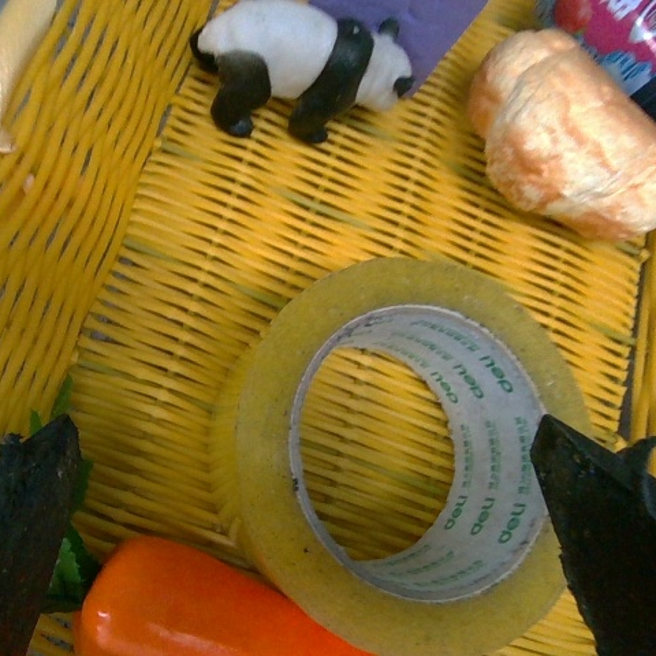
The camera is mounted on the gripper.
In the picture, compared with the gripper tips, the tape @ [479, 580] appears lower.
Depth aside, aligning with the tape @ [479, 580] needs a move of 5.4 cm to the right and 6.9 cm down.
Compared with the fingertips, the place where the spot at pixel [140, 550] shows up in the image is lower.
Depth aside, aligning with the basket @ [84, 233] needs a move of 6.5 cm to the left and 0.6 cm up.
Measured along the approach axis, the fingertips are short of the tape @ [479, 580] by 1.9 cm.
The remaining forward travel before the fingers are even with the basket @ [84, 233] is 9.6 cm.
